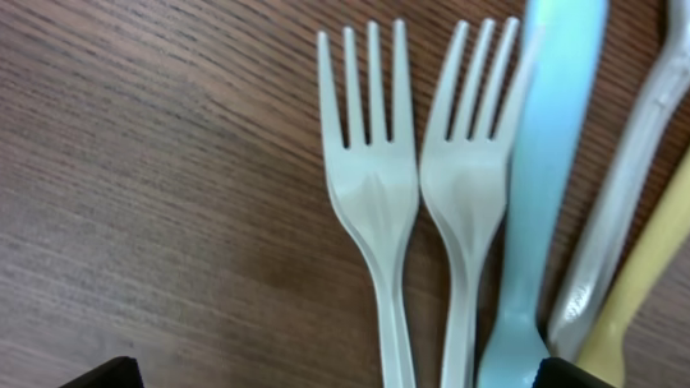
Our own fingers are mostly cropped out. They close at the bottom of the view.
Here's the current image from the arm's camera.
### Say the move that gets the fingers lined up with the white fork at (371, 167). Answer in inches. Answer in a sentence.
Pointing the fingers straight at the white fork at (371, 167) calls for a shift of 0.4in to the right and 1.4in up.

### Report the distance the white fork at (371, 167) lies ahead of the fingertips along the gripper's heading. Answer in inches. Answer in a sentence.
The axial distance from the jaws to the white fork at (371, 167) is 1.9in.

